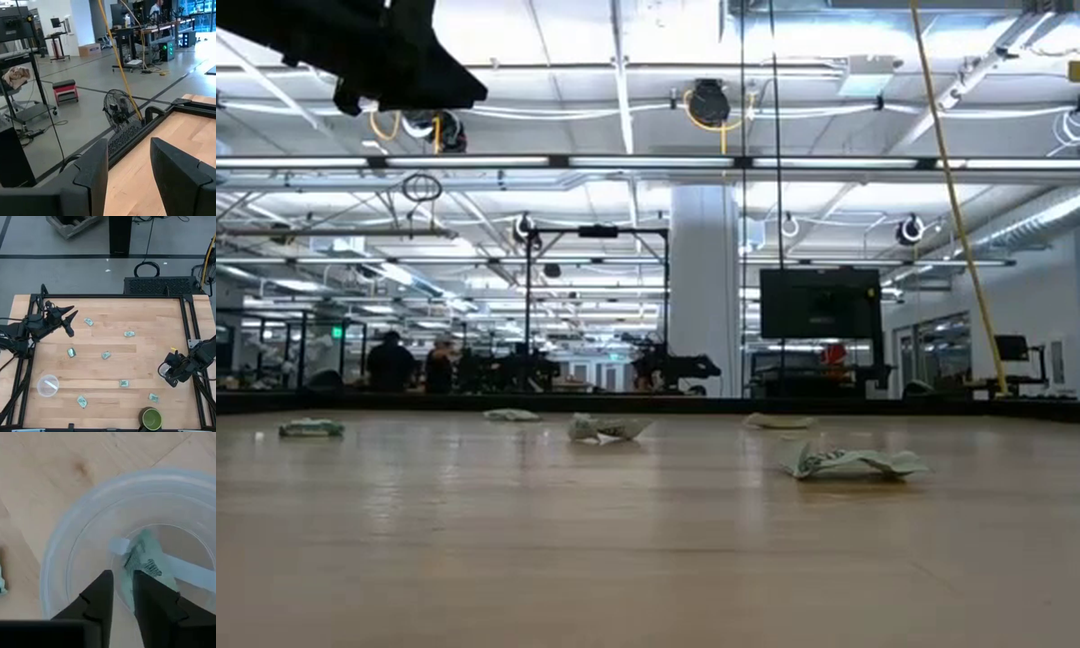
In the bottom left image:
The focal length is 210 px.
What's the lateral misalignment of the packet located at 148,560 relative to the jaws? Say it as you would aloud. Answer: Right by sixteen millimetres.
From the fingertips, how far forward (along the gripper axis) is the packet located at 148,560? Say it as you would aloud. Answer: Twelve millimetres.
